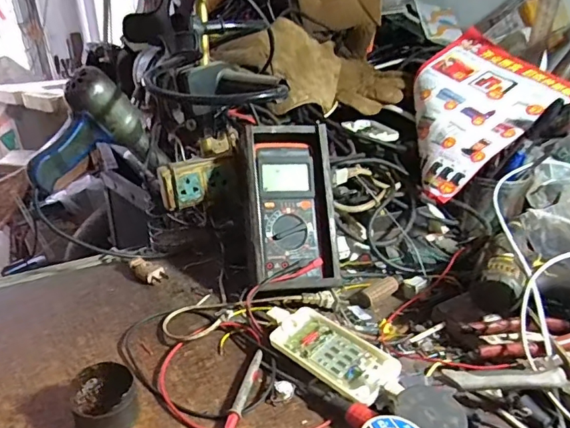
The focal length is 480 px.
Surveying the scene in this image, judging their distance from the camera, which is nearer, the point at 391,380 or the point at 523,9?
the point at 391,380

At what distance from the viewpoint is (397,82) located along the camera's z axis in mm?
873

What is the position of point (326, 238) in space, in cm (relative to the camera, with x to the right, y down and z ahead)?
(4.8, 3.3, 60.5)

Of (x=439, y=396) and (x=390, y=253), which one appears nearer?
(x=439, y=396)

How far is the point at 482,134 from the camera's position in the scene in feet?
2.406

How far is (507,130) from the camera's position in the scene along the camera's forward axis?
0.730m

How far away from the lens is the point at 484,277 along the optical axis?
0.513 m

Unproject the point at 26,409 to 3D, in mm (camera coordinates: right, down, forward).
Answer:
(-241, 182, 406)

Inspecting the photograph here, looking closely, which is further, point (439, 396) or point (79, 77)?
point (79, 77)

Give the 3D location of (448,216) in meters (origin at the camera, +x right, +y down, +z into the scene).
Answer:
(0.241, 0.010, 0.755)

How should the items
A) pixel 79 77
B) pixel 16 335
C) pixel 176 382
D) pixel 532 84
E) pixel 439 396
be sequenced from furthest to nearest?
pixel 532 84
pixel 79 77
pixel 16 335
pixel 176 382
pixel 439 396

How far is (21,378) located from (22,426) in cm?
6.6

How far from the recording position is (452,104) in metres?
0.782

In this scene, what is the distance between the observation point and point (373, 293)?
1.996 feet

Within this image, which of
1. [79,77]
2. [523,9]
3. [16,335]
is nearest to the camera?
[16,335]

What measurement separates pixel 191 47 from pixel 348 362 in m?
0.326

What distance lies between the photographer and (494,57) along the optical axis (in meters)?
0.859

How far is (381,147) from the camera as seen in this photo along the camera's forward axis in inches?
31.24

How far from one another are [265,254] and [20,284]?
1.083ft

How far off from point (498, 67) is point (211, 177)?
50.5 cm

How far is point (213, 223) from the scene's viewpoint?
690 millimetres

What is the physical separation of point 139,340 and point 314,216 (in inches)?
10.33

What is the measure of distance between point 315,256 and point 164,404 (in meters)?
0.263
